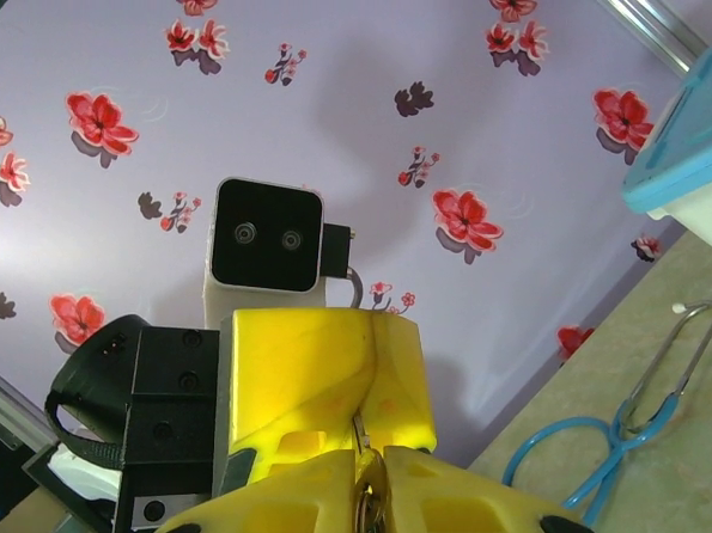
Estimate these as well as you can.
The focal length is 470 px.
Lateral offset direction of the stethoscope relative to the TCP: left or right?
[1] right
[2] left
[1]
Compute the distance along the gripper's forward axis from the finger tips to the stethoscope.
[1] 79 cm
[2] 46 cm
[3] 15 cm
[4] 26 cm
[4]
